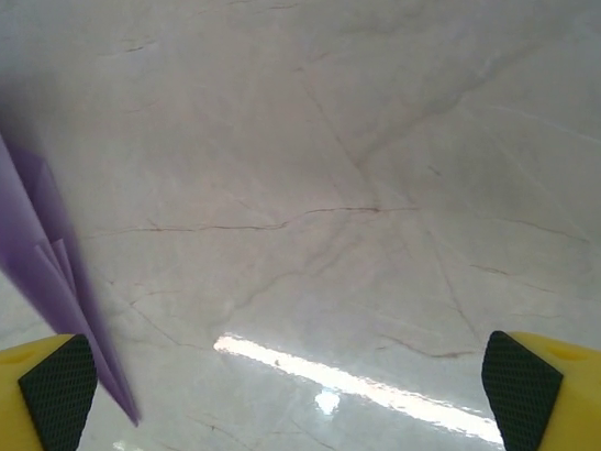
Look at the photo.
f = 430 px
Do you know how far the fingertips are from the purple paper located at (x=9, y=208)?
Answer:
Something like 19.3 cm.
